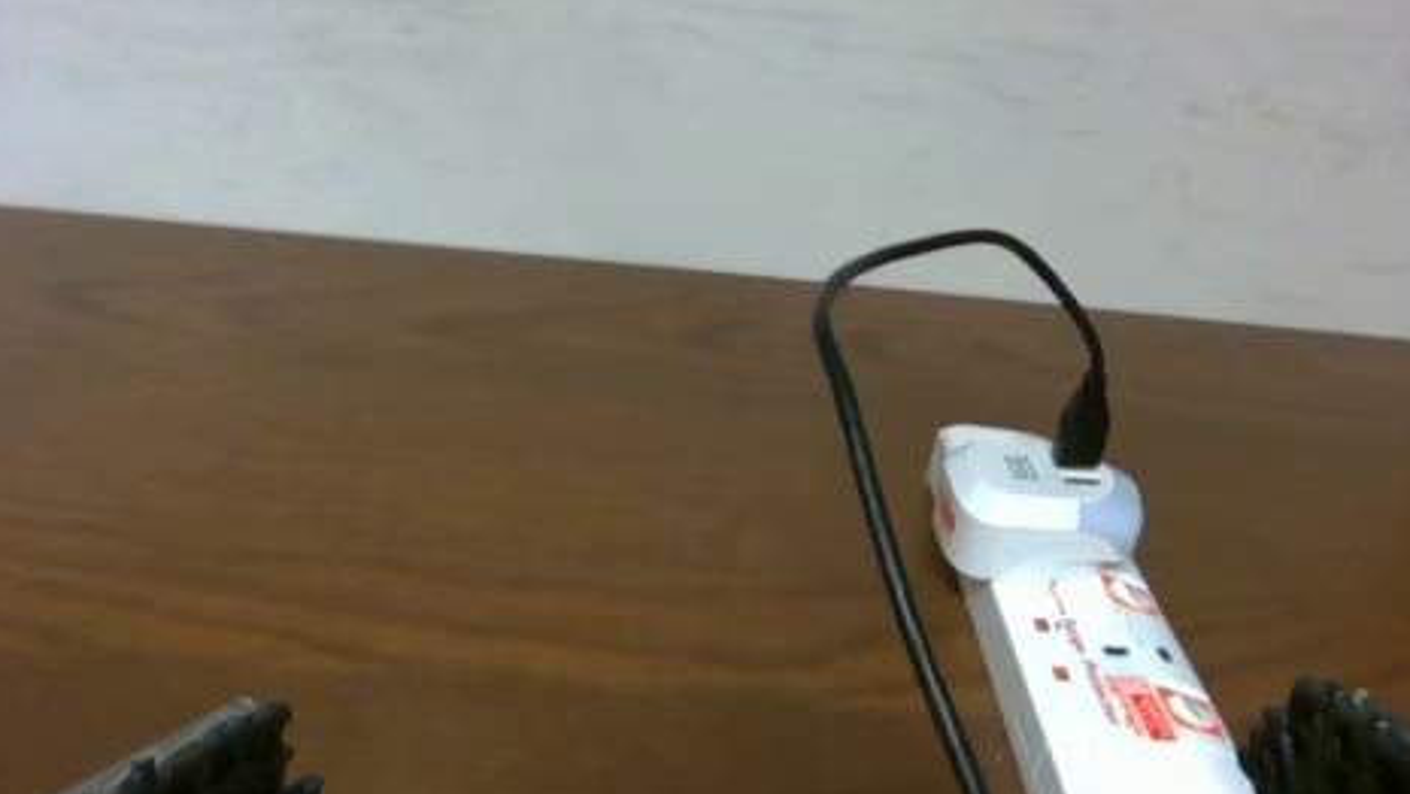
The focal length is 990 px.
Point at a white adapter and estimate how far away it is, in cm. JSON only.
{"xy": [1129, 762], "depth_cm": 27.3}
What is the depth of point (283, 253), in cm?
57.0
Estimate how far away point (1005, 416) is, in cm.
48.4
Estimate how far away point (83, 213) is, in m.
0.583
